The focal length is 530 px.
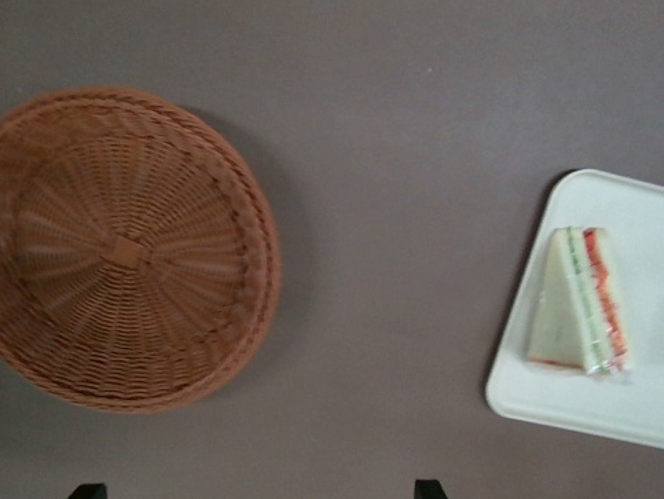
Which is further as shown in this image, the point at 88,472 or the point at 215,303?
the point at 88,472

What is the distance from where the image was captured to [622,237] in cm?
52.0

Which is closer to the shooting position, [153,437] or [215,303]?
[215,303]

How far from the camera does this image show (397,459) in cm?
57.0

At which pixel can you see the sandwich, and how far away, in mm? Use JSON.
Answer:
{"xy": [576, 301], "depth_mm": 516}

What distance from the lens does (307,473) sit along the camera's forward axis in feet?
1.878

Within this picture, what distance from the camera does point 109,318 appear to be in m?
0.523

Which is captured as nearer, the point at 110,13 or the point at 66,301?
the point at 110,13

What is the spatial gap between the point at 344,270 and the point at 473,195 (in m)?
0.143

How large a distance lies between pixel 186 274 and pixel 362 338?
0.186m

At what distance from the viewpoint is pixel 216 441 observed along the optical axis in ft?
1.847

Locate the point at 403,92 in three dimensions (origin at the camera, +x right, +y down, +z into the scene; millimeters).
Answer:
(65, -142, 492)

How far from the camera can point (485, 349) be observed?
54.5cm

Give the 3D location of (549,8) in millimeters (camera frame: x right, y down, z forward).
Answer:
(192, -212, 478)

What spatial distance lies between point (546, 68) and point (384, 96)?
149 mm

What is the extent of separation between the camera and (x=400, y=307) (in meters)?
0.534

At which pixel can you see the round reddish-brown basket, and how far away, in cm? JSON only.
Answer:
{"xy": [114, 250], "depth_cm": 51.1}

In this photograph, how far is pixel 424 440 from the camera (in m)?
0.565

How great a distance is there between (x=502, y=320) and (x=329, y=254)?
18.9cm
